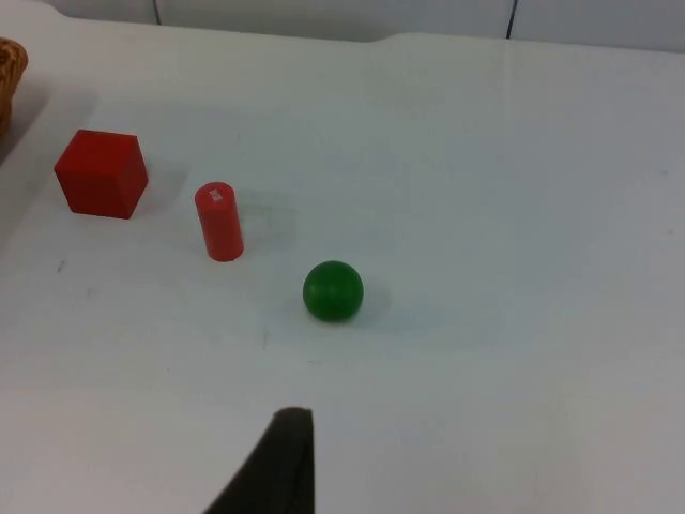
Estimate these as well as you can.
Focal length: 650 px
the red block at x=101, y=171 distance from lens = 19.8 in
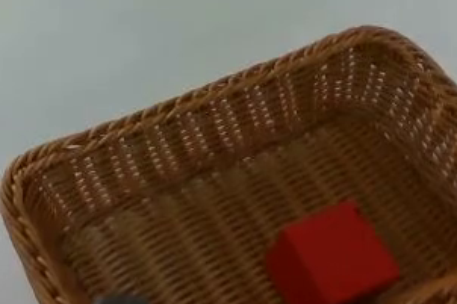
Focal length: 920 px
the basket distance from lens = 23.2 in
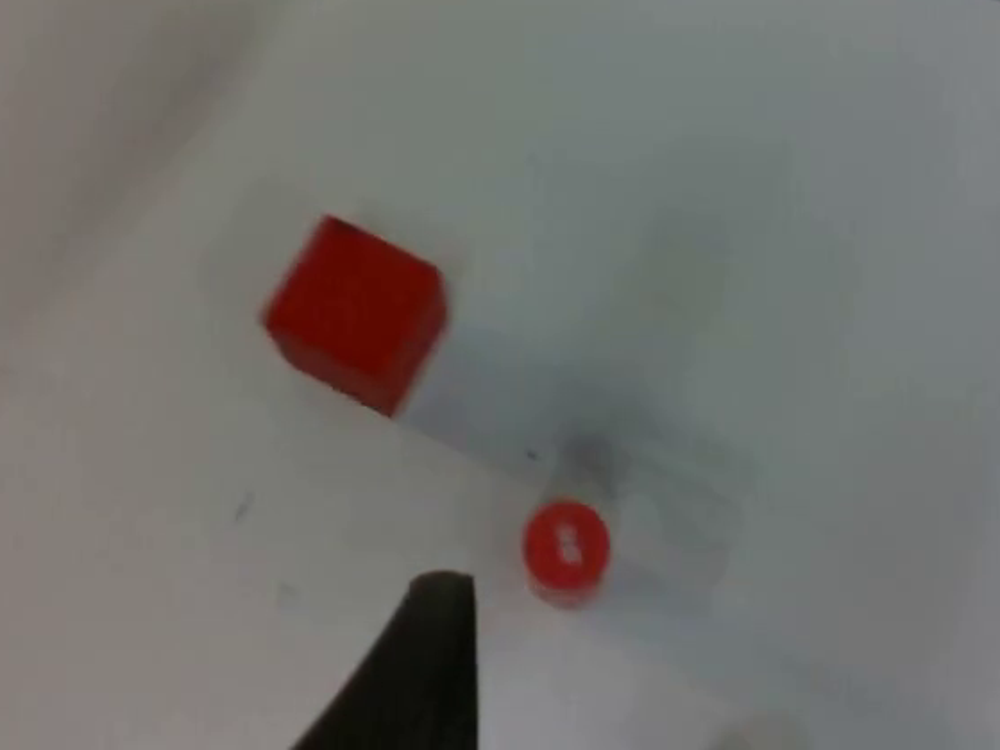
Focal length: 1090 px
the red block distance from lens = 15.4 in
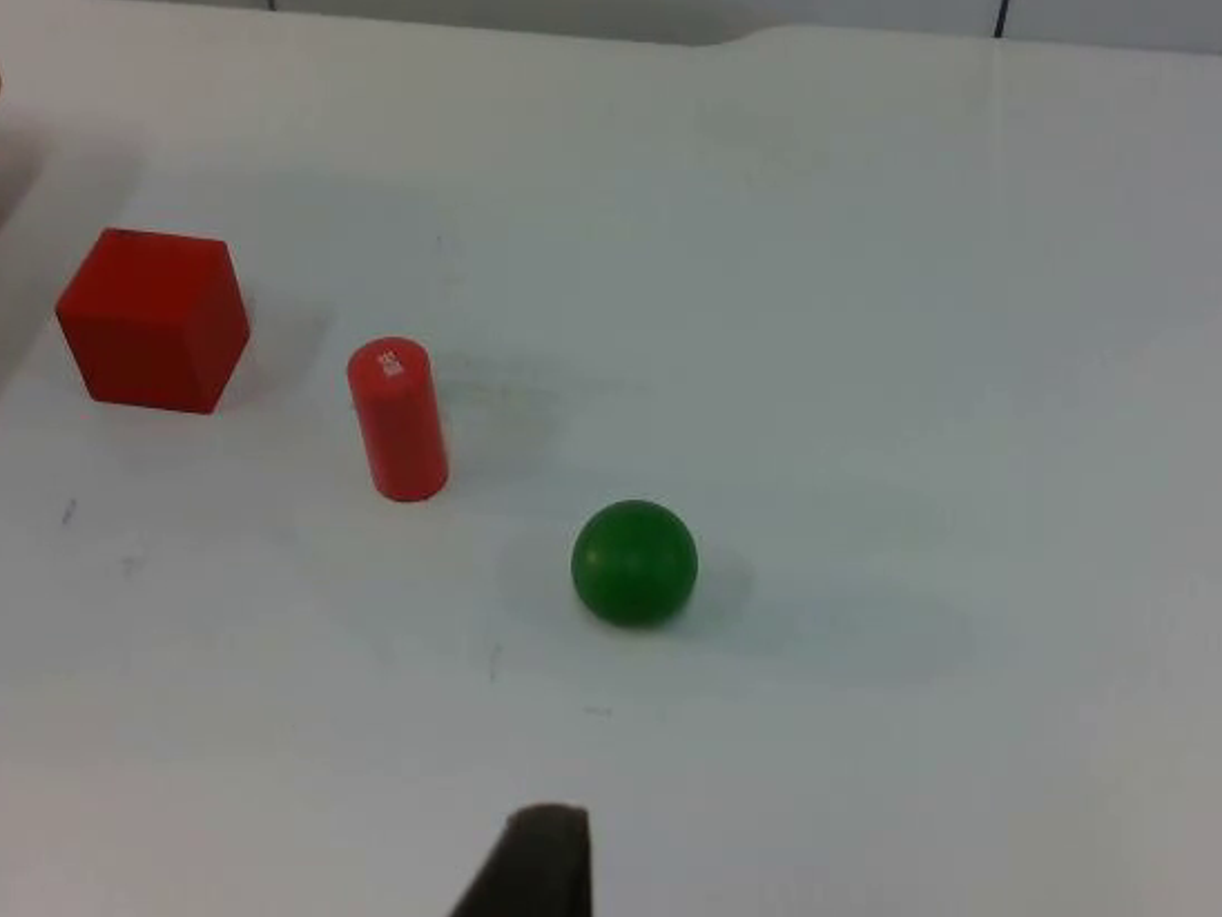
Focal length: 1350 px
the green ball distance from lens = 17.8 in
